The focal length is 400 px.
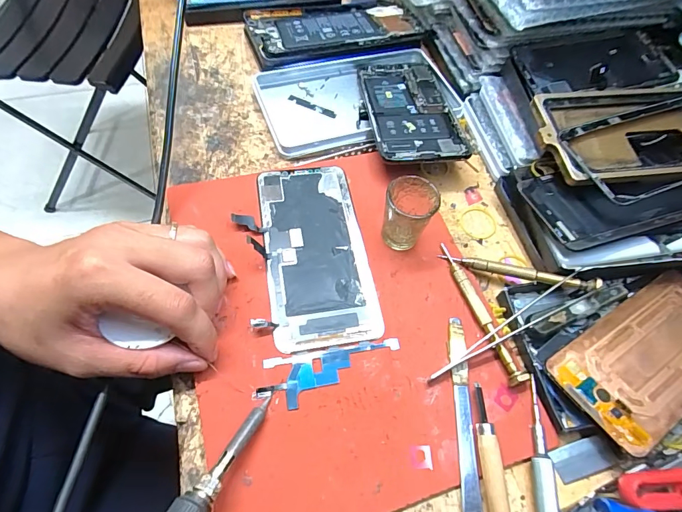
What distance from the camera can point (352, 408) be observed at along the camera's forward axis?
247 mm

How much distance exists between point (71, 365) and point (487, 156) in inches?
13.47

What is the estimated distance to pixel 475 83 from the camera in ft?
1.228

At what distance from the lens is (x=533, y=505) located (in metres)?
0.232

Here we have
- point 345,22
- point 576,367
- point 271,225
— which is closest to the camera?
point 576,367

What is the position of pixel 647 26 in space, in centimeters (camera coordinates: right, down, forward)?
(27.3, -20.5, 36.1)

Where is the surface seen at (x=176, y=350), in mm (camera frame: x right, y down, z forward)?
(-95, 54, 232)

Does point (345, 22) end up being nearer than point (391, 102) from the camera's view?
No

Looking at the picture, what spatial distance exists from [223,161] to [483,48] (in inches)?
9.73

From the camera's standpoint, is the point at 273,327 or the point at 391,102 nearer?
the point at 273,327

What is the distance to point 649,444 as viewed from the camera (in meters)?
0.229

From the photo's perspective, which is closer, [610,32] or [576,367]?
[576,367]

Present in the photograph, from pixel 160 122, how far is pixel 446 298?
0.284 metres

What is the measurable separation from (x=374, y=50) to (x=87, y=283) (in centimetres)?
33.8

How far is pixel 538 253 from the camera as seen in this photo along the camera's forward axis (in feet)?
1.000

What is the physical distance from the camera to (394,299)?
286 millimetres

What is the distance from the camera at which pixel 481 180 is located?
35.3 centimetres

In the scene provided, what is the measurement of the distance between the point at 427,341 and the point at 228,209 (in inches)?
6.87

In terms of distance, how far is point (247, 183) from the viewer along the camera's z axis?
1.064ft

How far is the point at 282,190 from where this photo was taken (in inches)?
12.72

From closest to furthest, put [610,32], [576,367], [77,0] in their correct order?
[576,367]
[610,32]
[77,0]

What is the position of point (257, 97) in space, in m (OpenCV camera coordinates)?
(-0.079, -0.150, 0.382)

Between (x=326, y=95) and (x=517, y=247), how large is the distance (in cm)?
22.7
